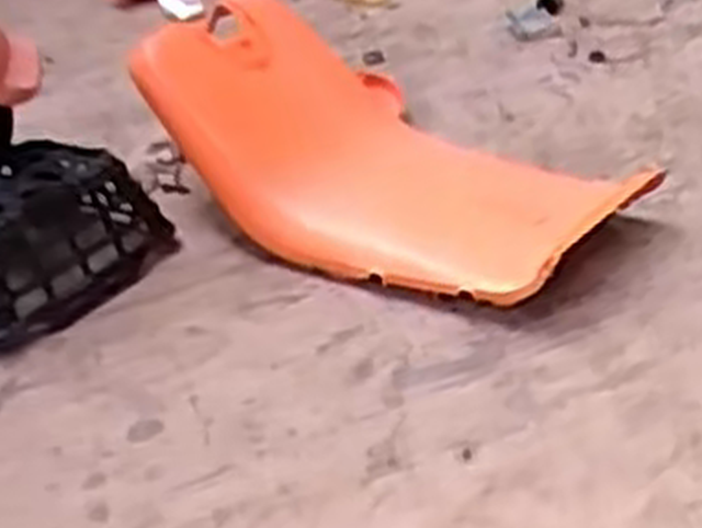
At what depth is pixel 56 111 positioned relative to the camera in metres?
1.865

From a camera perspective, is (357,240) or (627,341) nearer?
(627,341)

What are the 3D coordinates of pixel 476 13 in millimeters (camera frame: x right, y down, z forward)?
(216, -427, 2174)

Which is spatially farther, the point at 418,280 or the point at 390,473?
the point at 418,280

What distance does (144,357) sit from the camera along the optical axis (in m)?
1.384

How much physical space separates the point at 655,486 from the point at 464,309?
342 mm

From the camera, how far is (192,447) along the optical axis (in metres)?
1.270

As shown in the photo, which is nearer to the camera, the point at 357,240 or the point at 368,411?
the point at 368,411

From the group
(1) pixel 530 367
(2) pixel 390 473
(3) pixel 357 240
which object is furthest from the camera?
(3) pixel 357 240

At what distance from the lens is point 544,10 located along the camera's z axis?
215.5 cm

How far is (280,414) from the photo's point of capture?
4.221ft

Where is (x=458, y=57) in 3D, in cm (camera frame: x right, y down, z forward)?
(18.0, -34.2, 211.2)

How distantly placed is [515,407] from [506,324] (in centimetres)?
14.9

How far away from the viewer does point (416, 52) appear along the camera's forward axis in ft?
6.913

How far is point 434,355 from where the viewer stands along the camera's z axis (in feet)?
4.419

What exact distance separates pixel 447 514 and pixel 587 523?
12.8 cm

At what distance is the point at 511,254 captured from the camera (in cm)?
139.8

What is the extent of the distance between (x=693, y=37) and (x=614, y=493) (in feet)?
3.810

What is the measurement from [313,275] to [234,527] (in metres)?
0.393

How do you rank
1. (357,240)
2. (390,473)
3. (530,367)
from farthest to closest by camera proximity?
(357,240) → (530,367) → (390,473)

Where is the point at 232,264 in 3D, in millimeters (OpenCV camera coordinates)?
(-143, 1, 1540)

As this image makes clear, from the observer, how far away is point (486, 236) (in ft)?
4.604
